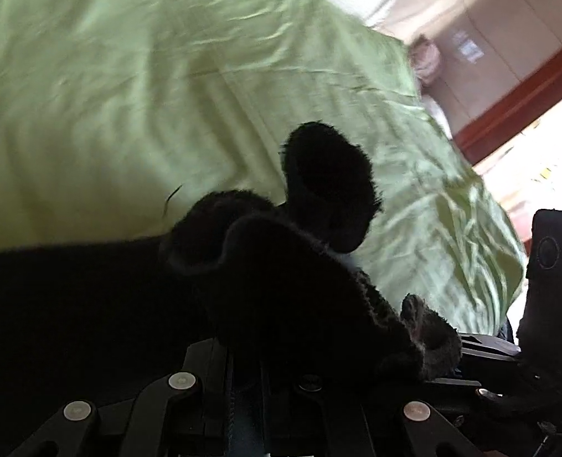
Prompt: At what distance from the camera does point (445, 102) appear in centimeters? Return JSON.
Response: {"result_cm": 175}

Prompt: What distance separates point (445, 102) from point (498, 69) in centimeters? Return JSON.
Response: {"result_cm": 40}

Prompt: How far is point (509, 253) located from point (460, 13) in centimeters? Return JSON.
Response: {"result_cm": 151}

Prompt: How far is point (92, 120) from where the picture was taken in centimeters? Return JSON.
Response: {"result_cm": 19}

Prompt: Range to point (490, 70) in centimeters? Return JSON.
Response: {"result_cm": 149}

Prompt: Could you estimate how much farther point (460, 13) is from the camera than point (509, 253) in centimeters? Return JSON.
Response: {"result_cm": 79}

